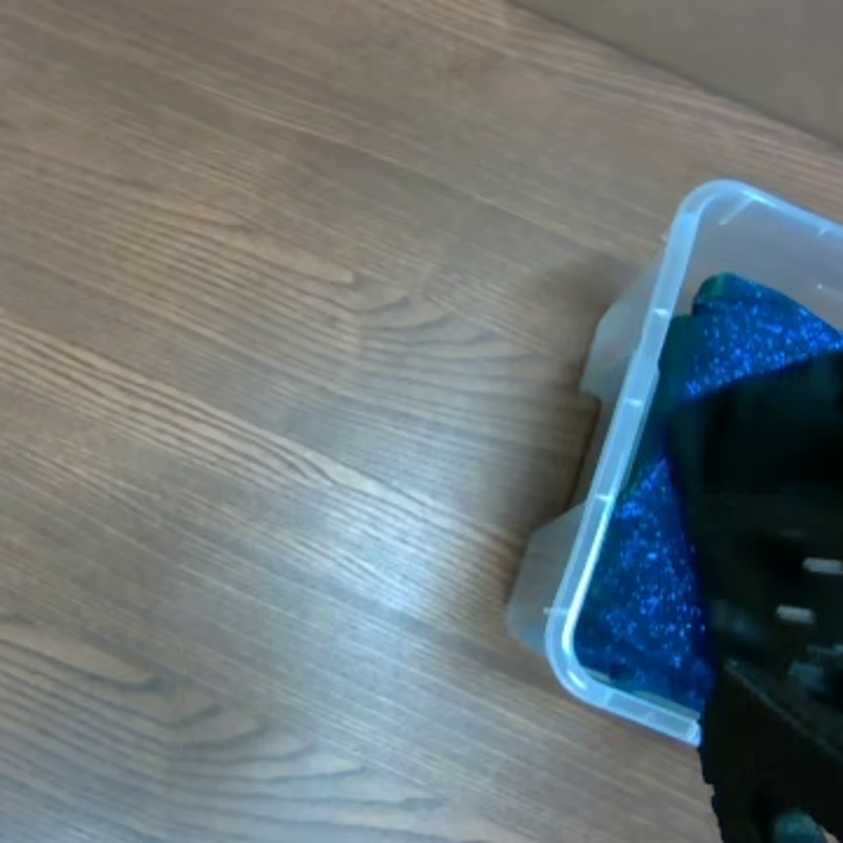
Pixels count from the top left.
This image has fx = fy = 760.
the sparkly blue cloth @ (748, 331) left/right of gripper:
right
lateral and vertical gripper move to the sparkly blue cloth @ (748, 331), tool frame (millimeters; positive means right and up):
215, -57
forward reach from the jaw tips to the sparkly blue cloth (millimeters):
304
